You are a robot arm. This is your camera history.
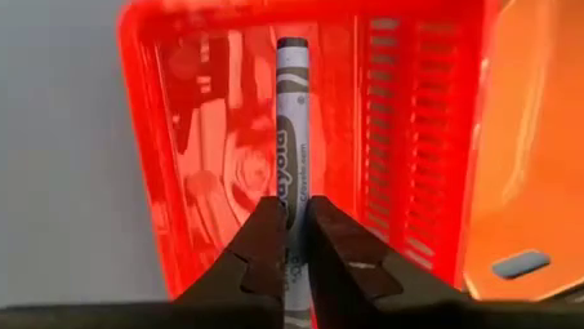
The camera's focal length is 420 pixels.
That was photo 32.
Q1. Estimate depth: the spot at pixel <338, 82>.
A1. 0.184 metres

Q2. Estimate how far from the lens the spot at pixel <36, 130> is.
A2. 0.141 metres

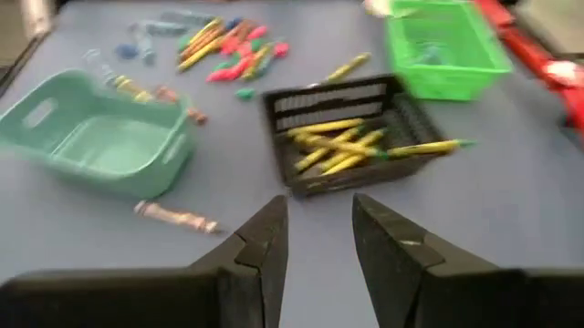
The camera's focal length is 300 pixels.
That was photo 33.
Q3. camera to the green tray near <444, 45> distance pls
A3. 0.448 metres

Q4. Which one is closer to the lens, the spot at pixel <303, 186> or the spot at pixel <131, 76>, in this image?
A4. The spot at pixel <303, 186>

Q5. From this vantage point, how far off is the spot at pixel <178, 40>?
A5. 0.450 metres

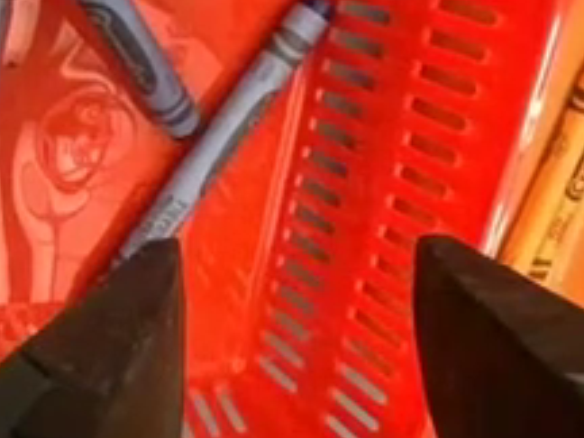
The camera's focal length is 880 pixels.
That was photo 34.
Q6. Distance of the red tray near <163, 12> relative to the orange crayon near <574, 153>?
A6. 0.134 metres

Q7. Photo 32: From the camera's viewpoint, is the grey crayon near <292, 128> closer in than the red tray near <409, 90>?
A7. Yes

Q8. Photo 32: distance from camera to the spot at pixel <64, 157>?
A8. 0.149 metres

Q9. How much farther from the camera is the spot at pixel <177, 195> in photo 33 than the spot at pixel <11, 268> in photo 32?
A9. 0.139 metres

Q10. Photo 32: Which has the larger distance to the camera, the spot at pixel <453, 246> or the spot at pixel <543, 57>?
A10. The spot at pixel <543, 57>

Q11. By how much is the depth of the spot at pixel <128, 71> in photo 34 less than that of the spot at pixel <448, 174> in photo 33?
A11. 0.148 metres

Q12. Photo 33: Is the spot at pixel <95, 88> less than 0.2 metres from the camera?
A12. No

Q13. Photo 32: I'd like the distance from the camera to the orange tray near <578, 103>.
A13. 0.225 metres

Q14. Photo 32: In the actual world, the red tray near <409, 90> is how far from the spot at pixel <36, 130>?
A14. 0.140 metres

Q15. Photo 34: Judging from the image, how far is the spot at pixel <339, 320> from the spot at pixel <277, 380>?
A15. 0.029 metres

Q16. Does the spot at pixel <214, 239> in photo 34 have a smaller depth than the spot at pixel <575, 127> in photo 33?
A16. Yes

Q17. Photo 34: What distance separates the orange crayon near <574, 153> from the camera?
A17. 0.255 metres

